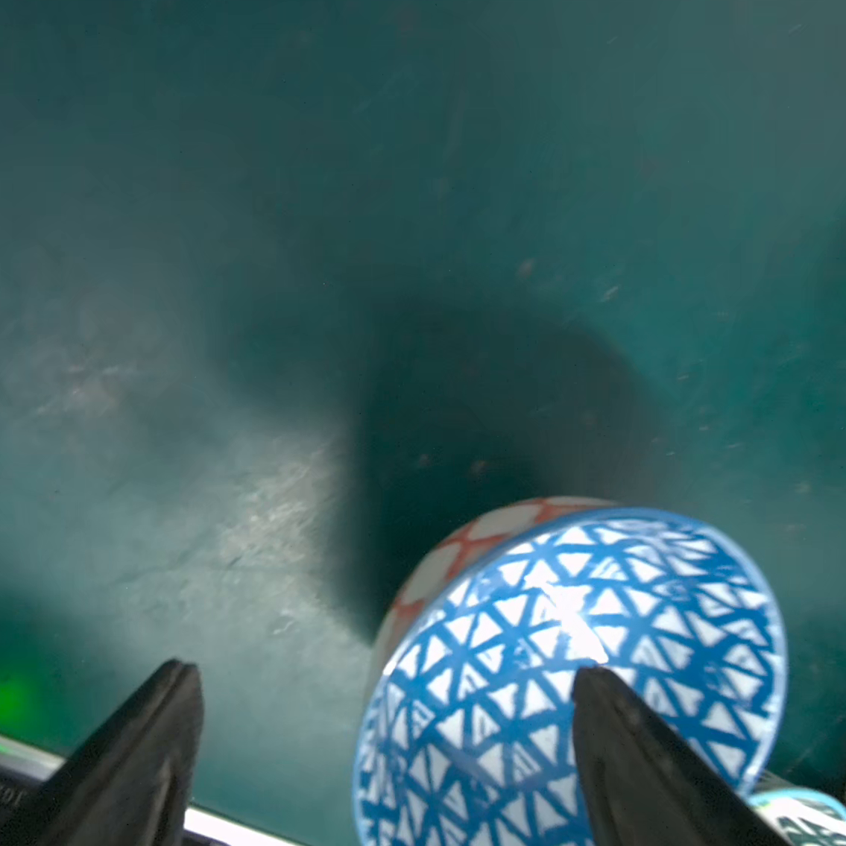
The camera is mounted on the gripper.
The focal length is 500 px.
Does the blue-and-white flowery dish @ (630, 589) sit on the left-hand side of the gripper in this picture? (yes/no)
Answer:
No
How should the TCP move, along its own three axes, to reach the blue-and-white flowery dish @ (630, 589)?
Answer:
0.076 m right, then 0.030 m down, then 0.055 m forward
